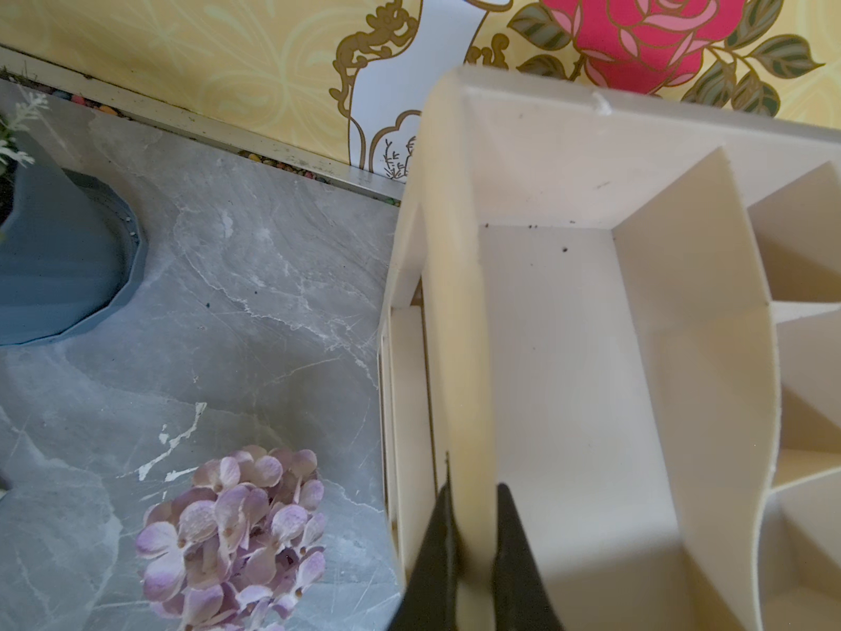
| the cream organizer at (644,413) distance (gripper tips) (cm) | 12.5 |
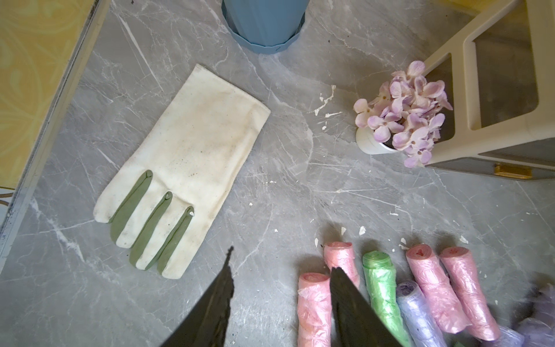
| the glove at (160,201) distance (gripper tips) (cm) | 22.1 |
